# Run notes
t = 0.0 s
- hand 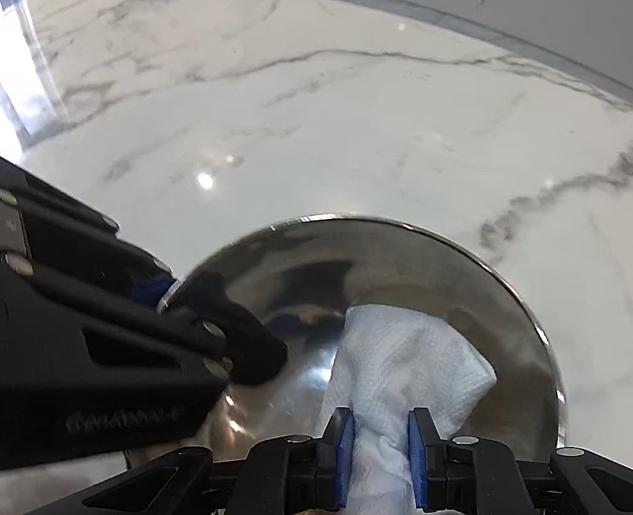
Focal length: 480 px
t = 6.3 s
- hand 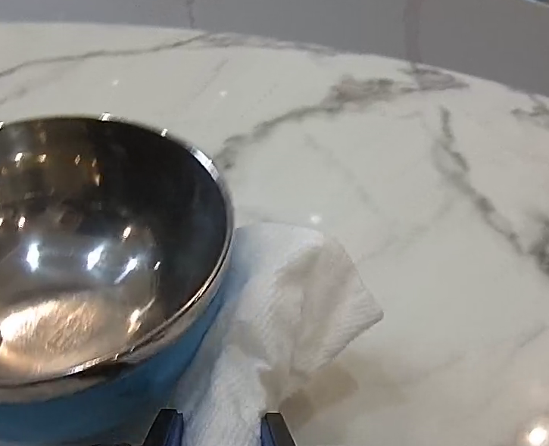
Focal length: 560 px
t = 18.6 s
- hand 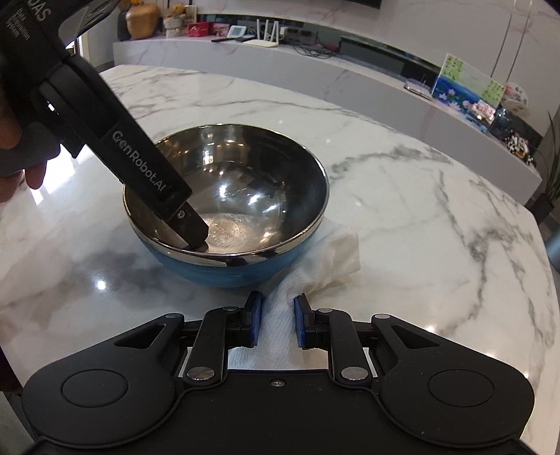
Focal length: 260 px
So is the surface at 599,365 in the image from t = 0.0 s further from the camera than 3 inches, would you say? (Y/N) Y.
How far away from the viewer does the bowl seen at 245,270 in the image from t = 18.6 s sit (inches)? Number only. 4.8
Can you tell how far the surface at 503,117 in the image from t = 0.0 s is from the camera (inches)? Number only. 12.3
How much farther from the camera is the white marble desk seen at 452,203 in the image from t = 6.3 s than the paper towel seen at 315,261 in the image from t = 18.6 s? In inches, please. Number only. 6.7
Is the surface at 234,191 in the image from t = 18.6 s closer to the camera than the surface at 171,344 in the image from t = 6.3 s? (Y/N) N.
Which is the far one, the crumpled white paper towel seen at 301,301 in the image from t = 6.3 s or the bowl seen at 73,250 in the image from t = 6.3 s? bowl
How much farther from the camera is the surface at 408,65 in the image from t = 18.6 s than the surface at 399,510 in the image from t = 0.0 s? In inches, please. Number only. 41.4
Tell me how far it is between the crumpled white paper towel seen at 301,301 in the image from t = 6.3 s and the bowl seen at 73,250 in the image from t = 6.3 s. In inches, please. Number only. 3.7
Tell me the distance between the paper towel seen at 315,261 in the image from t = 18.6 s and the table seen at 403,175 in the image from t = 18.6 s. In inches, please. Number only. 9.5
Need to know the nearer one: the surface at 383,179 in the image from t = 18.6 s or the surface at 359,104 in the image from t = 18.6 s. surface at 383,179 in the image from t = 18.6 s
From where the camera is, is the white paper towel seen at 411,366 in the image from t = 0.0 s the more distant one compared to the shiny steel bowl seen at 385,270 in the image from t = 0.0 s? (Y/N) N.
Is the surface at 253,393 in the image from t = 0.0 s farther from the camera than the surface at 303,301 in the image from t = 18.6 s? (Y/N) Y.
